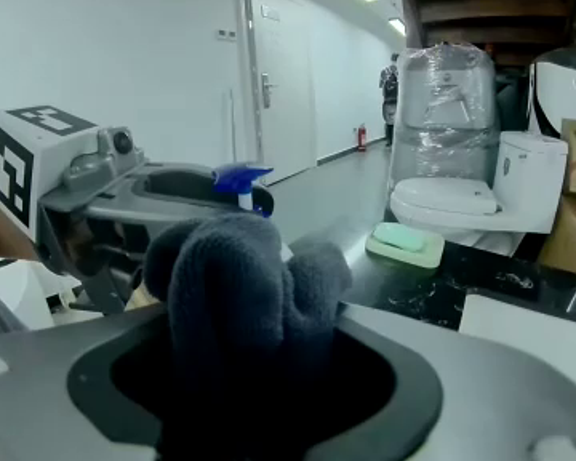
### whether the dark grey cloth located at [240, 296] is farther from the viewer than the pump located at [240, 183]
No

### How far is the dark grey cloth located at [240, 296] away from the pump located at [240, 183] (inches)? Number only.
3.0

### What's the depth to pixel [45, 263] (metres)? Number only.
0.112

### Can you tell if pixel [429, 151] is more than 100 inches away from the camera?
No

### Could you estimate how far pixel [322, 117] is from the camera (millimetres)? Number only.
2840

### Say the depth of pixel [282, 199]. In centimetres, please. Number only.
233.2

